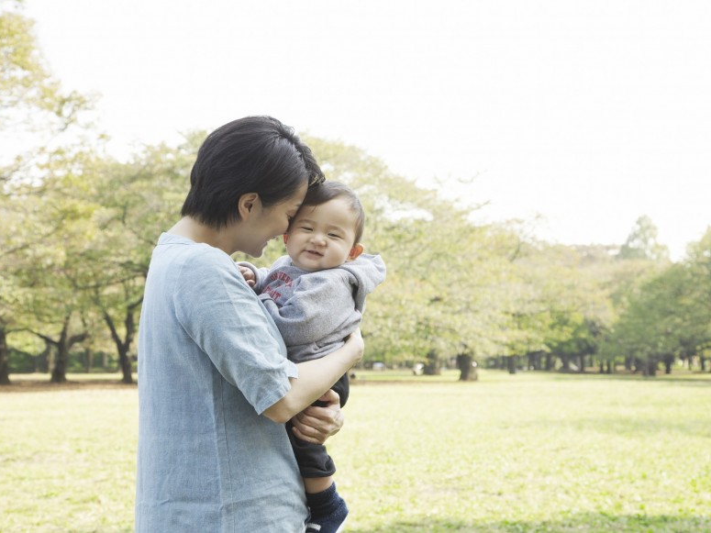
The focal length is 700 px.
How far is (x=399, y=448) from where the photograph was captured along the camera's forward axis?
1035 centimetres

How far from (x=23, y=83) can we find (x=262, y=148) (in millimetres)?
13984

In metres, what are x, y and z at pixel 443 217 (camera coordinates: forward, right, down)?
(27.93, 3.54, -1.95)

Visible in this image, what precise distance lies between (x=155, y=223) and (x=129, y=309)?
545 cm

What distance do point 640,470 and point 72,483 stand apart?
6.73 m

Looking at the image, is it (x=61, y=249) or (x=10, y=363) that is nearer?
(x=61, y=249)

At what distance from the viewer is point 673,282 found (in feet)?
120

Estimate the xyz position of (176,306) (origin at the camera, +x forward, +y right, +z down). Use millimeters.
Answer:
(1567, -403, 91)

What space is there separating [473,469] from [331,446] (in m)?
2.49

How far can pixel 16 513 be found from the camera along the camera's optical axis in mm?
6341

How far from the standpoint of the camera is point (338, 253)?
211 centimetres

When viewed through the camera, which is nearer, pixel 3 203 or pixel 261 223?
pixel 261 223

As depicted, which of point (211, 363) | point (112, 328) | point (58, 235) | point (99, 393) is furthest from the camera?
point (112, 328)

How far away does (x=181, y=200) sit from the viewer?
2201 centimetres

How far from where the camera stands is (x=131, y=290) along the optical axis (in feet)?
89.9

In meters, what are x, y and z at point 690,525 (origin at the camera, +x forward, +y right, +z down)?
(6.04, 2.90, 2.24)

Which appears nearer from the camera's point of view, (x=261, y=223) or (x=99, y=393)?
(x=261, y=223)

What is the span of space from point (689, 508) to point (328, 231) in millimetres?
6056

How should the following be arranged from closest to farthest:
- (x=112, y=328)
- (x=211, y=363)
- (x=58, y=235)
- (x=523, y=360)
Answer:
(x=211, y=363) < (x=58, y=235) < (x=112, y=328) < (x=523, y=360)

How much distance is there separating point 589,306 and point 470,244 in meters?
15.5

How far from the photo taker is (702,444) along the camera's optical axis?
10815mm

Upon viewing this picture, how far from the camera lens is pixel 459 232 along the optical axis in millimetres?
28201

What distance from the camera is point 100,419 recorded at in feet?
45.1
